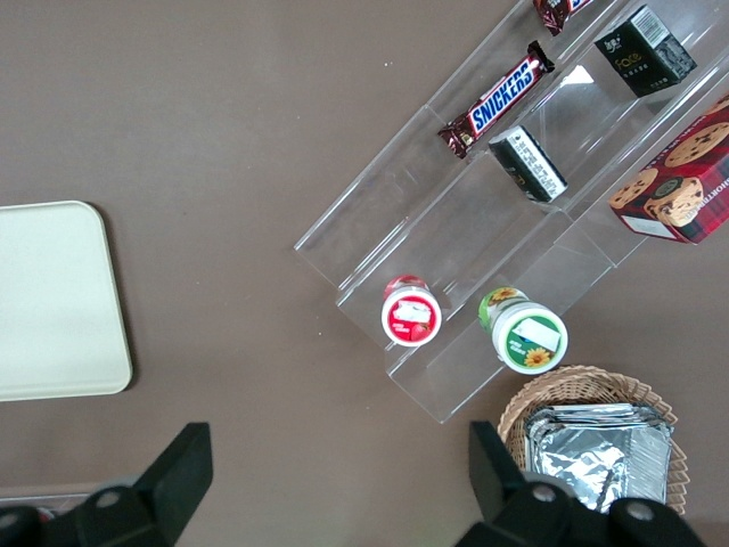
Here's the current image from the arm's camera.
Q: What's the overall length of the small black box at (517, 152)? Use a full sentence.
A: Physically, the small black box at (517, 152) is about 7.7 cm in length.
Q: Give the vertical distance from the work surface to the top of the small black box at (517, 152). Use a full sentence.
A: Measured up from the work surface, the highest point of the small black box at (517, 152) is at 14.1 cm.
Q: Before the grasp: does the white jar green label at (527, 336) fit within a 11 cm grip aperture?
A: yes
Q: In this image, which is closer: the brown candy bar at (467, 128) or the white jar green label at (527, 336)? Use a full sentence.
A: In this photo, of the brown candy bar at (467, 128) and the white jar green label at (527, 336), the one closer to the camera is the white jar green label.
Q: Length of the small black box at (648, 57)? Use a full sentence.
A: The true length of the small black box at (648, 57), not its pixel size, is 7.1 cm.
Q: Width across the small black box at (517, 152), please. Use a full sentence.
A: Side to side, the width of the small black box at (517, 152) is about 3.7 cm.
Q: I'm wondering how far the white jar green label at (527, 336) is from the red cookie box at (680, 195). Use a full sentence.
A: The distance of the red cookie box at (680, 195) from the white jar green label at (527, 336) is about 15.1 cm.
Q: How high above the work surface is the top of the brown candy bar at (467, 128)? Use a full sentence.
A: The top of the brown candy bar at (467, 128) is 4.8 cm above the work surface.
